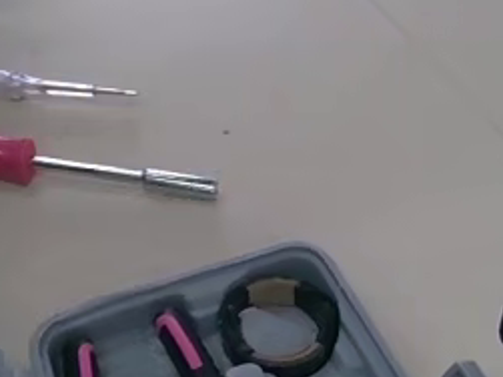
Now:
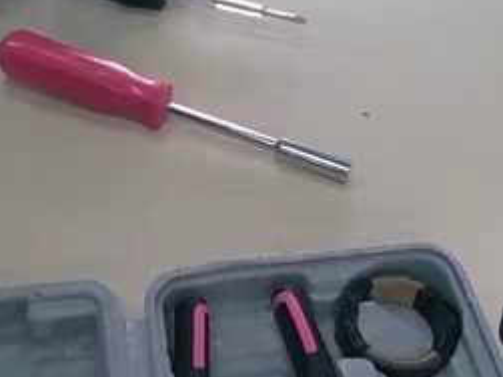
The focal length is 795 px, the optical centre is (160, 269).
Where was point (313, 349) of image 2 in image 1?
[199, 364]
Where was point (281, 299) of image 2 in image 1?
[162, 322]
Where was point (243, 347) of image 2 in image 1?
out of view
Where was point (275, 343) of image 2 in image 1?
[166, 367]
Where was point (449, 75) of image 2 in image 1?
[299, 82]
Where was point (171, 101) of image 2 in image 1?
[35, 155]
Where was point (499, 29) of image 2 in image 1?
[339, 31]
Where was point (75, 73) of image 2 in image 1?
out of view
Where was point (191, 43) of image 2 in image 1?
[49, 97]
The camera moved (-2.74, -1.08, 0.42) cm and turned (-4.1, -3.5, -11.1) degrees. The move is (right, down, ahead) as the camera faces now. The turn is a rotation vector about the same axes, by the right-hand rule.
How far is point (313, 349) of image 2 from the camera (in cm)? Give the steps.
Match in image 1: (199, 364)
Lens distortion: small
Without the rotation = (199, 364) rotated by (4.1, 3.5, 11.1) degrees = (234, 318)
Parallax in x = 234 - 313 = -79 px
Pixels from centre = 234 - 160 = 74 px
Depth = (focal length * move right - pixels from centre * move ahead) / parallax = (795 * (-2.74) - 74 * 0.42) / (-79) = (-2178.3 - 31.08) / (-79) = -2209.38 / (-79) = 28.0 cm
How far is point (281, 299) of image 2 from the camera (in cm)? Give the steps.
Match in image 1: (162, 322)
Lens distortion: small
Without the rotation = (162, 322) rotated by (4.1, 3.5, 11.1) degrees = (206, 269)
Parallax in x = 206 - 281 = -75 px
Pixels from centre = 206 - 160 = 46 px
Depth = (focal length * move right - pixels from centre * move ahead) / parallax = (795 * (-2.74) - 46 * 0.42) / (-75) = (-2178.3 - 19.32) / (-75) = -2197.62 / (-75) = 29.3 cm
